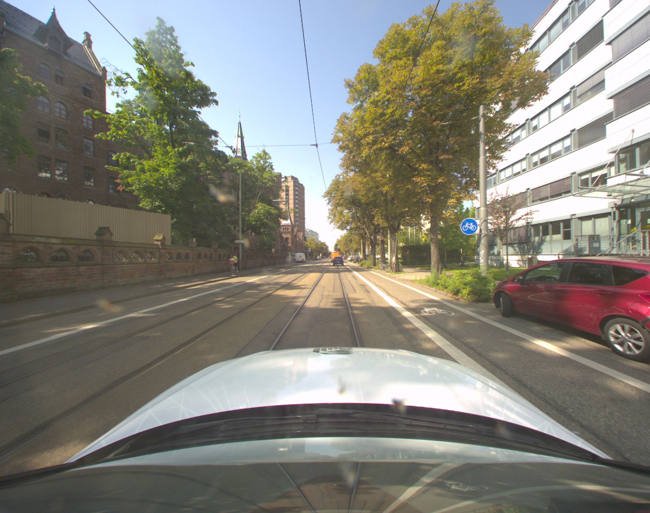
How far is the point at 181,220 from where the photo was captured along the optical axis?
19478 mm

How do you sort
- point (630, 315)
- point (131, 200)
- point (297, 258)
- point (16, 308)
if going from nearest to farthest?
point (630, 315)
point (16, 308)
point (131, 200)
point (297, 258)

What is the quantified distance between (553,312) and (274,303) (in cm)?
683

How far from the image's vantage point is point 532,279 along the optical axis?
5.48 m

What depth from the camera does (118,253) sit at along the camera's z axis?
12096 millimetres

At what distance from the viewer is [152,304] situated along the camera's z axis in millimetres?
8144

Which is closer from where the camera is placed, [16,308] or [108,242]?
[16,308]

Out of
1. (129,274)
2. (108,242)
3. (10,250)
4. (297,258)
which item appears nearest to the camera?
(10,250)

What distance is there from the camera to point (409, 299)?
8491 mm

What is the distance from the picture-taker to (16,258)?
8.16 m

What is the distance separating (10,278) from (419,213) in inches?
676

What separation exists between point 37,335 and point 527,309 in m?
10.7

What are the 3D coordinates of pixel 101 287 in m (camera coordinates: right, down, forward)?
(-10.32, 1.44, 11.03)

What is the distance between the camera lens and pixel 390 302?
804 cm

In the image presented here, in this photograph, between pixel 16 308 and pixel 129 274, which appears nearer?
pixel 16 308

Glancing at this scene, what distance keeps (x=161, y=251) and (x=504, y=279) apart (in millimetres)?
16985

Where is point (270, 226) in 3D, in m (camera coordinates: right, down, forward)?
(-7.85, -3.77, 32.59)

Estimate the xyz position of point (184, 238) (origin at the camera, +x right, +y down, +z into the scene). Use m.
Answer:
(-12.22, -1.38, 20.46)

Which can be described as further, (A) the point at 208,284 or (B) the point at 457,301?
(A) the point at 208,284

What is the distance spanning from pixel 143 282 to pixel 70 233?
4611 mm

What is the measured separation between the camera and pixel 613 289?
3.85 metres

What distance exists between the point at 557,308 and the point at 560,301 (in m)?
0.15

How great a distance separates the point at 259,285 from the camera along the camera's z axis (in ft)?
42.0
